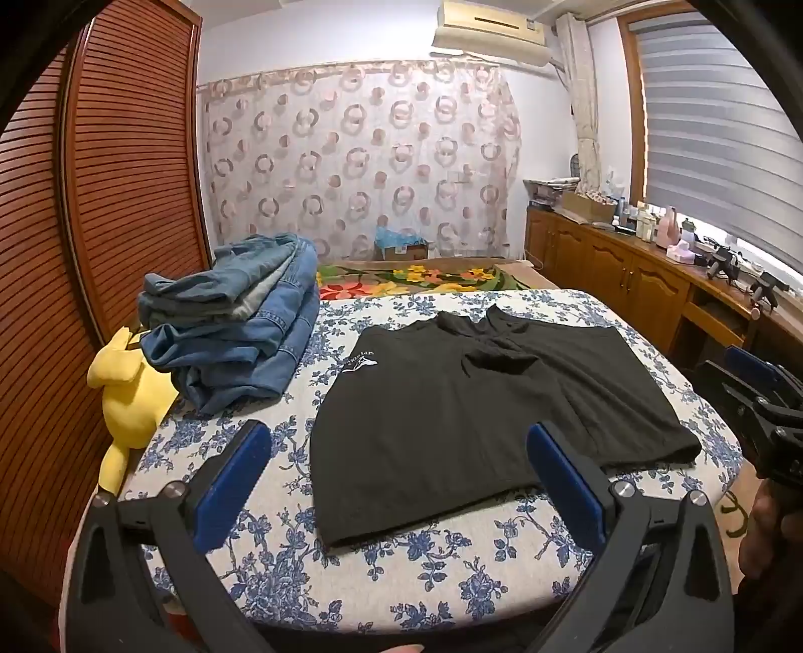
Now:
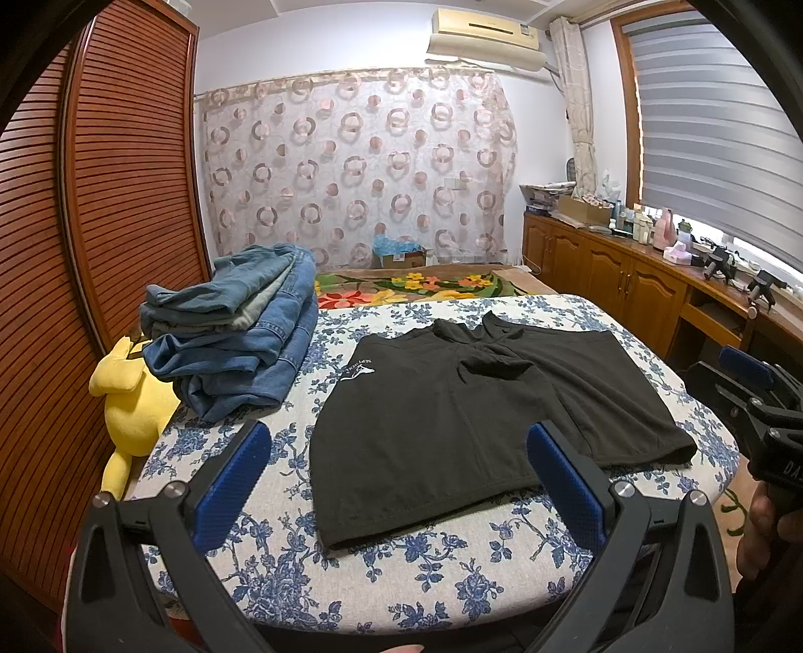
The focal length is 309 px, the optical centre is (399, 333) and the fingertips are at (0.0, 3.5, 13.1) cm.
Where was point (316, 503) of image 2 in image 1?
[317, 499]
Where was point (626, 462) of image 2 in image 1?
[631, 460]
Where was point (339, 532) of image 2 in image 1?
[340, 529]
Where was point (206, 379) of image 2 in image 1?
[204, 370]
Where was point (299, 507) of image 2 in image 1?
[298, 503]
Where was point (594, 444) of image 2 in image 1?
[600, 441]
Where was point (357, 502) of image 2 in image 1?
[358, 498]
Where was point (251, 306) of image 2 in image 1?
[251, 295]
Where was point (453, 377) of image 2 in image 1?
[457, 370]
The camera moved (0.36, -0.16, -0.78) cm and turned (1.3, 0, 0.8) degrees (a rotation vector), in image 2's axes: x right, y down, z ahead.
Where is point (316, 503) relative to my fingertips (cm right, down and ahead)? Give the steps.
In image 1: (317, 499)
Lens distortion: too large to triangulate
Estimated depth ≈ 20.5 cm
Right of the camera ≈ -6.4 cm
Down from the camera ≈ 13.0 cm
From the fingertips = (right, down, depth) - fingertips = (-6.4, 13.0, 20.5) - (0.0, 3.5, 13.1) = (-6.4, 9.5, 7.4) cm
Would closing now pinch that exact spot? no
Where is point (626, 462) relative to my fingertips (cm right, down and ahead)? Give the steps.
In image 1: (631, 460)
Lens distortion: too large to triangulate
Estimated depth ≈ 21.0 cm
Right of the camera ≈ 21.0 cm
Down from the camera ≈ 12.0 cm
From the fingertips = (right, down, depth) - fingertips = (21.0, 12.0, 21.0) - (0.0, 3.5, 13.1) = (21.0, 8.5, 7.9) cm
Would closing now pinch that exact spot? no
